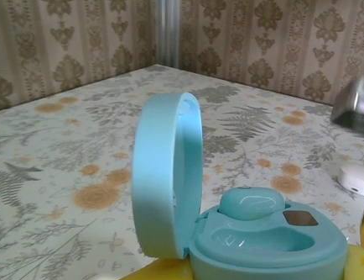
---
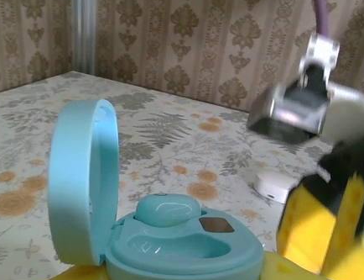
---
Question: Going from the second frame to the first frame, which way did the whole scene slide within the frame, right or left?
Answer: right

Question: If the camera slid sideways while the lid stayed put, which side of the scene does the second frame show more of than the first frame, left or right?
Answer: right

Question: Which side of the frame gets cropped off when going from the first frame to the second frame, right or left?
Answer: left

